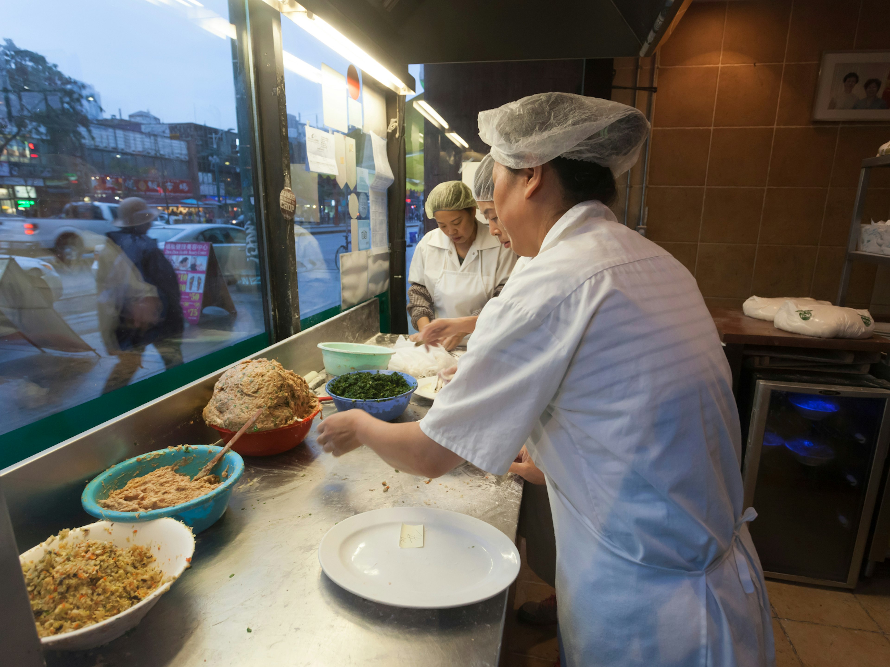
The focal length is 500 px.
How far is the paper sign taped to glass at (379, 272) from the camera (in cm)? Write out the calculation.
Endpoints: (378, 247), (378, 294)
True size ≈ 29.8 cm
Size in pixels = 294 - 247 = 47 px
Depth = focal length × true size / size in pixels = 500 × 29.8 / 47 = 317.0 cm
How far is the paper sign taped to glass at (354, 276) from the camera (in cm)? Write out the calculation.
Endpoints: (353, 251), (354, 305)
True size ≈ 30.1 cm
Size in pixels = √((354 - 353)² + (305 - 251)²) = 54 px
Depth = focal length × true size / size in pixels = 500 × 30.1 / 54 = 278.7 cm
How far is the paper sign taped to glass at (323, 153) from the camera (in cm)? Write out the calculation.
Endpoints: (307, 125), (336, 175)
True size ≈ 26.1 cm
Size in pixels = √((336 - 307)² + (175 - 125)²) = 58 px
Depth = focal length × true size / size in pixels = 500 × 26.1 / 58 = 225.0 cm
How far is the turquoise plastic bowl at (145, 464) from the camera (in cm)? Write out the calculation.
Endpoints: (86, 486), (227, 506)
True size ≈ 31.9 cm
Size in pixels = √((227 - 86)² + (506 - 486)²) = 142 px
Depth = focal length × true size / size in pixels = 500 × 31.9 / 142 = 112.3 cm
